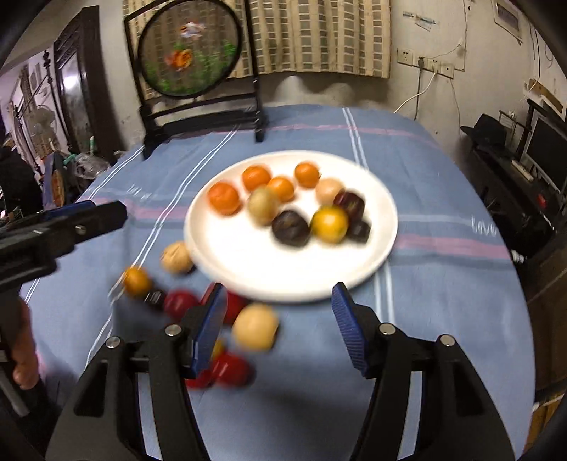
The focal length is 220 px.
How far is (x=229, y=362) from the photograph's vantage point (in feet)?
0.468

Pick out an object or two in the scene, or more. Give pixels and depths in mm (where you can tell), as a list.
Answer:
- tan fruit (255, 332): 157 mm
- white plate (255, 266): 229 mm
- round embroidered screen (188, 50)

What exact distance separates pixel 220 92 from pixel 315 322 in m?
1.226

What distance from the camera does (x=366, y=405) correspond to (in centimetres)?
12.4

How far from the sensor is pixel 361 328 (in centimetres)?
7.6

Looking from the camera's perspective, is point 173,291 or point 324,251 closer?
point 173,291

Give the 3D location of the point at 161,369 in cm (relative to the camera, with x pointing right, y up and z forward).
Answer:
(-3.7, -4.3, 5.1)

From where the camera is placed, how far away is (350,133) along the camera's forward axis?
426 mm

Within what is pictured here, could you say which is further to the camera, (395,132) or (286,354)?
(395,132)

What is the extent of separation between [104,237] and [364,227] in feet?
1.295

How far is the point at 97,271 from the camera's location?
0.240 m

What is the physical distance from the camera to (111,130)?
114.1cm

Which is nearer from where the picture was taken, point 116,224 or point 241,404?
point 116,224

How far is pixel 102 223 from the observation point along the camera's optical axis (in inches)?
3.92

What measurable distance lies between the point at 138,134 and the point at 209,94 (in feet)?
1.617

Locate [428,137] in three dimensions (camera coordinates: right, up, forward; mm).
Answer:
(376, 240, 425)

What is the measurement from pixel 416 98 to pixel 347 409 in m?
1.241

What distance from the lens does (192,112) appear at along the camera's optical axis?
1088mm
